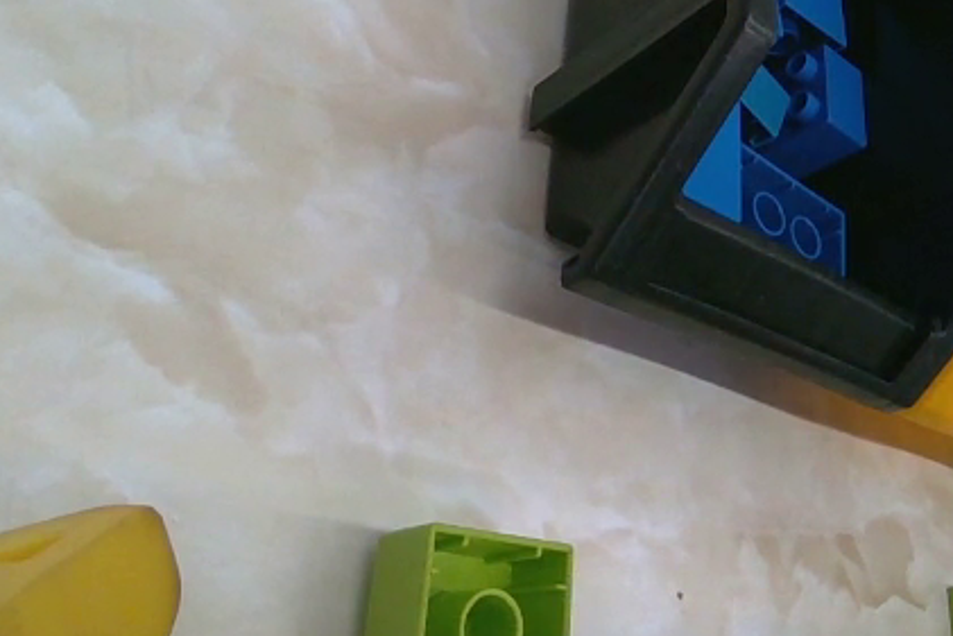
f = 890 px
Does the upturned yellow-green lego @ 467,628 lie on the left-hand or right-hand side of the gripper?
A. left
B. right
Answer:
A
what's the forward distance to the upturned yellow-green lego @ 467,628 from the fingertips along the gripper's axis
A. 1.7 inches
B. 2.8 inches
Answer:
A
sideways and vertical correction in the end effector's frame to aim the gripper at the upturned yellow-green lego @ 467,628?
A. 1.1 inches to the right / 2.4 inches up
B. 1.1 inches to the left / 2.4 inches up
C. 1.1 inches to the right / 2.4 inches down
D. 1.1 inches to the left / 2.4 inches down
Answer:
D
